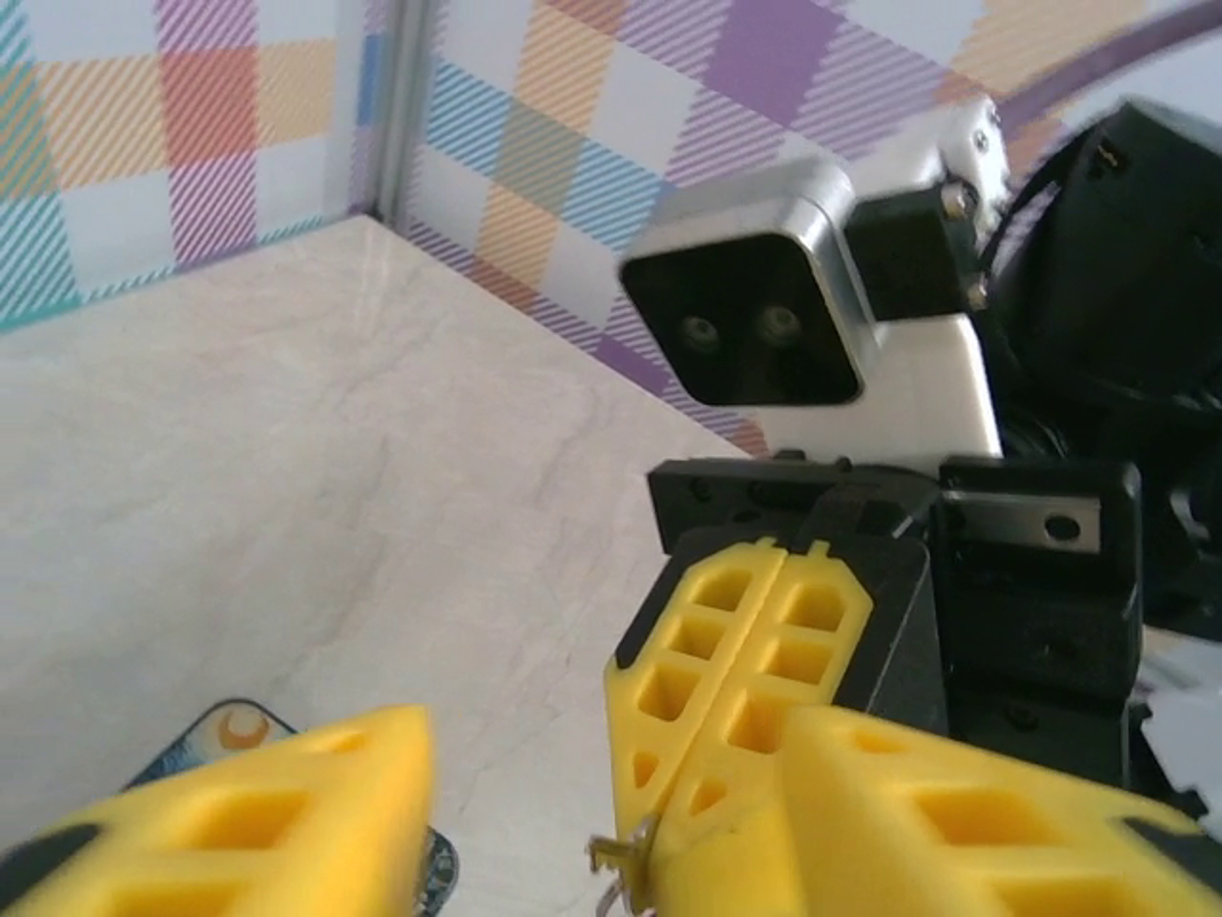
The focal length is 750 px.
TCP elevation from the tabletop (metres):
0.325
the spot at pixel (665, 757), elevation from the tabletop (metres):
0.301
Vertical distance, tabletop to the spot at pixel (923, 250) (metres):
0.370
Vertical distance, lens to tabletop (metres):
0.409
